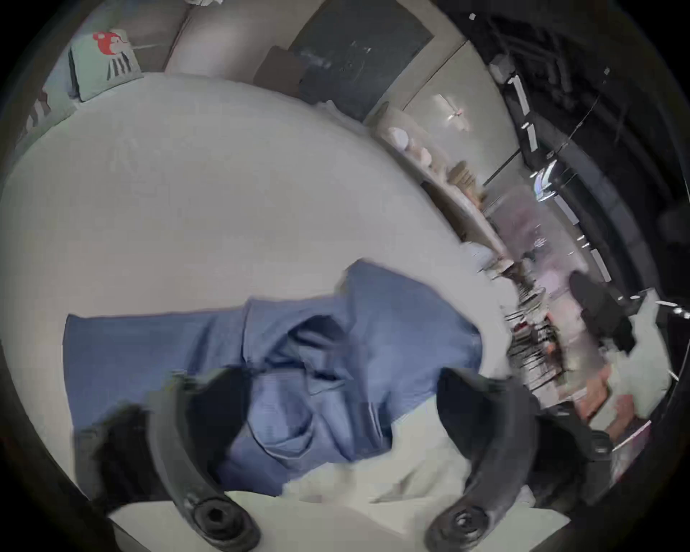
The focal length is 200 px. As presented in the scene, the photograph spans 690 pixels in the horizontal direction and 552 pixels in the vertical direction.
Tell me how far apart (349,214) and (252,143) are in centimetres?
22.7

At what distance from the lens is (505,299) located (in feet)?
10.448

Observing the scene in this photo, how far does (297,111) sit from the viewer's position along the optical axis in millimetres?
627

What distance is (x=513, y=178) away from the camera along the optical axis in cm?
438.6

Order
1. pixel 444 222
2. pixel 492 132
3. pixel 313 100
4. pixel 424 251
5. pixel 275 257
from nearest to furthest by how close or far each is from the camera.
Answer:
pixel 275 257
pixel 424 251
pixel 444 222
pixel 313 100
pixel 492 132

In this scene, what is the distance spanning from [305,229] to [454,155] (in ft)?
14.953

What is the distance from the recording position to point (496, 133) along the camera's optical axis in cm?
292.2

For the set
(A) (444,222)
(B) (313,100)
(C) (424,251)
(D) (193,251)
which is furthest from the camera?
(B) (313,100)

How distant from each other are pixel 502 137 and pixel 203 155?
221.46 inches

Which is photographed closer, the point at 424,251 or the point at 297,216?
the point at 297,216

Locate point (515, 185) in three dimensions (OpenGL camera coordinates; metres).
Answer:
(5.423, 2.881, -4.623)

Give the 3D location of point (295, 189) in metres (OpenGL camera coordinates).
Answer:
(-0.075, 0.129, -0.285)

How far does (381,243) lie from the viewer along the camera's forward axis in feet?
1.119

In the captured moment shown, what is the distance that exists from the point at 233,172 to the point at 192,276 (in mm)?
172

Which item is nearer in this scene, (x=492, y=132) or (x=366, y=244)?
(x=366, y=244)

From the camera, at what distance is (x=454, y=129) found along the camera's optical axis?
279.5 centimetres

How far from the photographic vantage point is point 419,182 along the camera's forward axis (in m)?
1.872

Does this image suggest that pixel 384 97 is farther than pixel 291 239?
Yes

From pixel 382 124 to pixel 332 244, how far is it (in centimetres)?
299.6

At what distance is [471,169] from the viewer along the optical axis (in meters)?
3.772

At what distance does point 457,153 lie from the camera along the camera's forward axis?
10.921 feet

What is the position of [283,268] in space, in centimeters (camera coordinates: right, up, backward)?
(-6.1, 0.7, -19.4)

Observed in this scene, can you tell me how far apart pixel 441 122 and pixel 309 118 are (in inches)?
133.44
